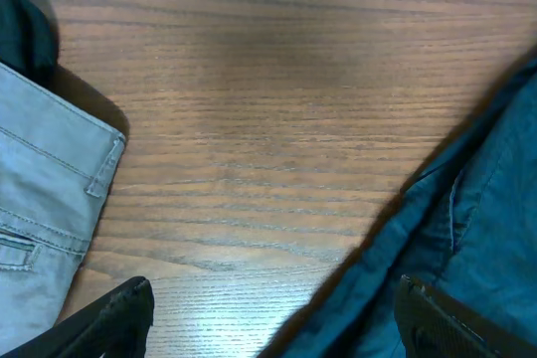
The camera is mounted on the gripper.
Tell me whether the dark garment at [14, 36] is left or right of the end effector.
My answer: left.
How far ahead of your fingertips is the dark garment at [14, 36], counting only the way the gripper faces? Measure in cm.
The dark garment at [14, 36] is 16.5 centimeters ahead.
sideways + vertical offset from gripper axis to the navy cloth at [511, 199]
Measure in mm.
Shift 174 millimeters right and 45 millimeters down.
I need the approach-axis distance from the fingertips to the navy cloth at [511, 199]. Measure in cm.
13.4 centimeters.
